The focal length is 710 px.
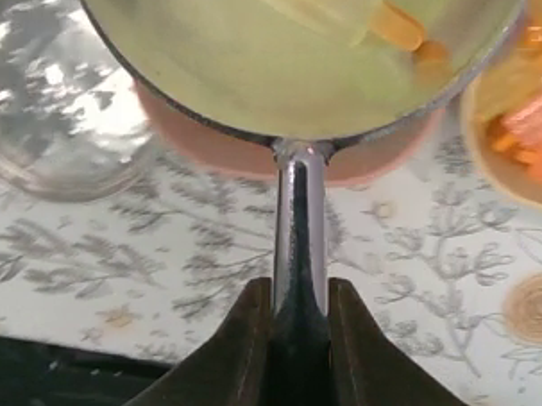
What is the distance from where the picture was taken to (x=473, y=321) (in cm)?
31.1

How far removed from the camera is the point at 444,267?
0.983 feet

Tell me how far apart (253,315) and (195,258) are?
7.43 inches

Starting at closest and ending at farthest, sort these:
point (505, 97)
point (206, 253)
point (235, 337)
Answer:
point (235, 337), point (505, 97), point (206, 253)

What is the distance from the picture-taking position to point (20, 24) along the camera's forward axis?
264 mm

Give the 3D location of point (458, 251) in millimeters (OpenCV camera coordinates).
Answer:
(80, 21, 295)

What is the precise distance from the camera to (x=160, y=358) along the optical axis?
33.3cm

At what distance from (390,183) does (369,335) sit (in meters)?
0.18

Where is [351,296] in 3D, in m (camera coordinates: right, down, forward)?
(0.015, 0.018, 0.132)

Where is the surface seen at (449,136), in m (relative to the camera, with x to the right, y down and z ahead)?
(0.070, -0.026, 0.272)

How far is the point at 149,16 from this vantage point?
139 millimetres

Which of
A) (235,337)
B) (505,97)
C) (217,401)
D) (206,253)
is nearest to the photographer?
(217,401)

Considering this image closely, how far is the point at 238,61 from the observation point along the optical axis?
0.445 ft

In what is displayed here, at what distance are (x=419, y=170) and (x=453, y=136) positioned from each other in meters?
0.02

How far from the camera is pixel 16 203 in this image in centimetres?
30.0

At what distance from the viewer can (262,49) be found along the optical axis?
13.5cm

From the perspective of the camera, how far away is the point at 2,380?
1.146 feet

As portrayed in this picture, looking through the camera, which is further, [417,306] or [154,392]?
[417,306]

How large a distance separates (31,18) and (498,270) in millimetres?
213

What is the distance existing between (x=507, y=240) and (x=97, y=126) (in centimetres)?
17.4

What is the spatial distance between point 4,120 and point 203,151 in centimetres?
9.4

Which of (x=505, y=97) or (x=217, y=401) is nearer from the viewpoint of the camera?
(x=217, y=401)

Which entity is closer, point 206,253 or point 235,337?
point 235,337
